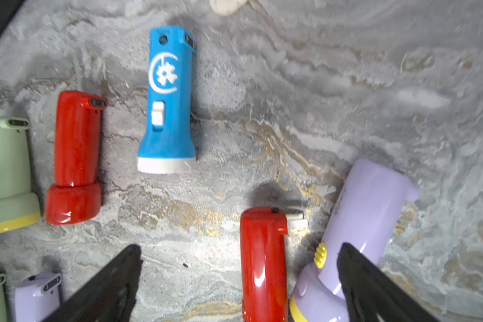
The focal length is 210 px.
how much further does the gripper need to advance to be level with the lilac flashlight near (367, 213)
4.5 centimeters
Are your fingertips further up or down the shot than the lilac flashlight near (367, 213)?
Down
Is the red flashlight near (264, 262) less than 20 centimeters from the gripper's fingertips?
Yes
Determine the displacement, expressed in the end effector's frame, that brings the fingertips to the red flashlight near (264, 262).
1.7 centimeters to the right, 6.6 centimeters down, 4.3 centimeters forward
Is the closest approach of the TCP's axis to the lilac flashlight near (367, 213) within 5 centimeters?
No
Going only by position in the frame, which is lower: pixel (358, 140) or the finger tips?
The finger tips
